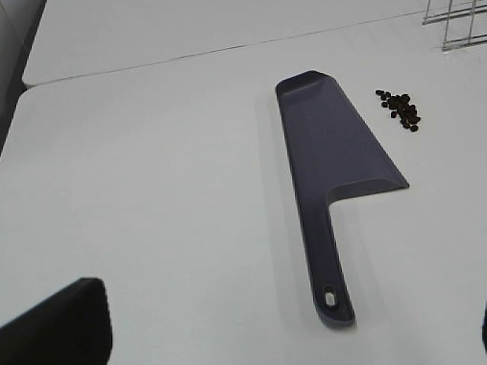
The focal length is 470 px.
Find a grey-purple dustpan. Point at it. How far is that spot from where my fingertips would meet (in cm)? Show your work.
Where the fingertips would meet: at (295, 308), depth: about 12.1 cm
Grey-purple dustpan: at (332, 163), depth: about 52.1 cm
Ahead = object depth - fingertip depth = 52.1 - 12.1 = 40.0 cm
Right of the fingertips: about 4.1 cm
Down from the fingertips: about -5.4 cm
Straight-line distance = sqrt(ahead^2 + right^2 + down^2) = sqrt(40.0^2 + 4.1^2 + (-5.4)^2) = 40.6 cm
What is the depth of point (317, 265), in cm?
43.0
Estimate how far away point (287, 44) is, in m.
0.694
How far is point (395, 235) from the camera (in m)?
0.456
